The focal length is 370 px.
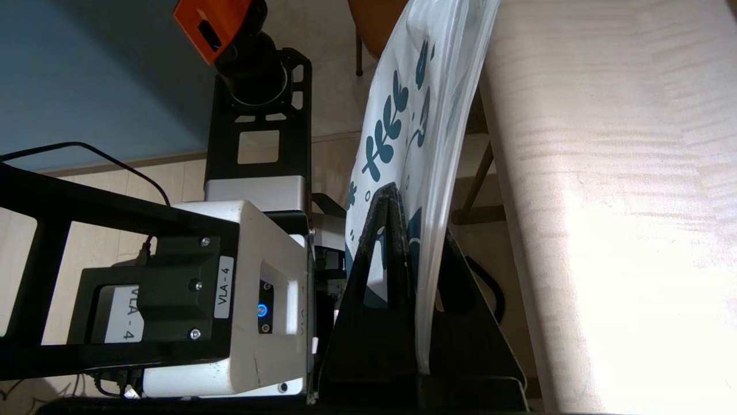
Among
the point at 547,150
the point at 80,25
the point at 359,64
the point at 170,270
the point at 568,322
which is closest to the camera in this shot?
the point at 170,270

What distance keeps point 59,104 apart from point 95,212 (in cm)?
109.3

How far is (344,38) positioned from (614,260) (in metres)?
1.399

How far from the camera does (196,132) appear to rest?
1.198 metres

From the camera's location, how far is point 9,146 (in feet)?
3.771

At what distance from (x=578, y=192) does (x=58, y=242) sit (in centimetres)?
35.9

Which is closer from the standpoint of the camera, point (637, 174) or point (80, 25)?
point (637, 174)

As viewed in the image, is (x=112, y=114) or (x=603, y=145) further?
(x=112, y=114)

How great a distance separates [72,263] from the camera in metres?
1.287

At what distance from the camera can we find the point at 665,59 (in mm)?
330

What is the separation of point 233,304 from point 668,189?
34.3 cm

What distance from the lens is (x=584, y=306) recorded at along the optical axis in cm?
27.5

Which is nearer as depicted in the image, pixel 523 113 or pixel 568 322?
pixel 568 322

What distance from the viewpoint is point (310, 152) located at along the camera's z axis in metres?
0.577

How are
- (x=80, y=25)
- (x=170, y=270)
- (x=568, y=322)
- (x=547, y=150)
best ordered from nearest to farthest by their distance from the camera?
1. (x=170, y=270)
2. (x=568, y=322)
3. (x=547, y=150)
4. (x=80, y=25)

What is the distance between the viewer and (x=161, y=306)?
9.25 inches

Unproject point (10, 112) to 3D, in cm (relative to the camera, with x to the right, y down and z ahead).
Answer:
(-99.1, -25.3, 100.8)

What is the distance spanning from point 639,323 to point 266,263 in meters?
0.301

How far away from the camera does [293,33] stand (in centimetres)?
150.4

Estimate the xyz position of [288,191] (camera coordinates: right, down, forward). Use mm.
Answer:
(-119, -19, 531)

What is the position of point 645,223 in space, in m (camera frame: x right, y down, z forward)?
(0.214, 0.015, 0.285)

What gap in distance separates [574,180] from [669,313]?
0.383ft

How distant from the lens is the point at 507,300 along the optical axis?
1.021m
